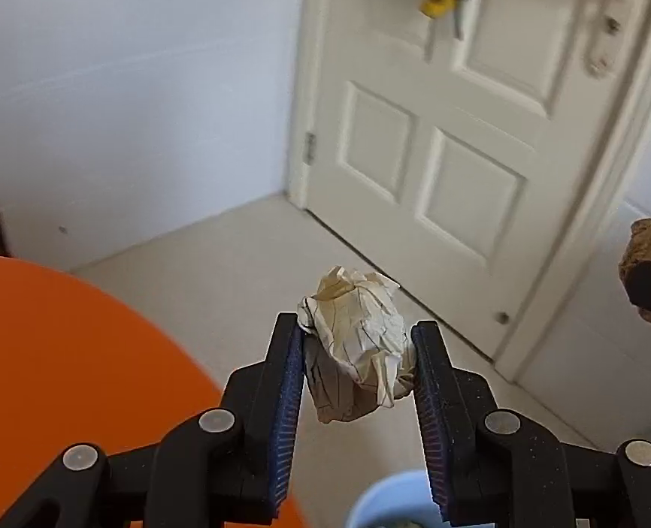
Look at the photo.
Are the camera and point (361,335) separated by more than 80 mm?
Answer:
Yes.
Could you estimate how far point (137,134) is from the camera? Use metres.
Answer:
It's roughly 0.965 m from the lens.
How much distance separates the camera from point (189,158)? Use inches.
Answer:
Roughly 42.2 in.
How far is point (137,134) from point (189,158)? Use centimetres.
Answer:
Best guess: 14.9 cm.
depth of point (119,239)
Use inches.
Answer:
It's about 44.5 in away.
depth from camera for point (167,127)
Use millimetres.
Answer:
Maybe 992 mm.
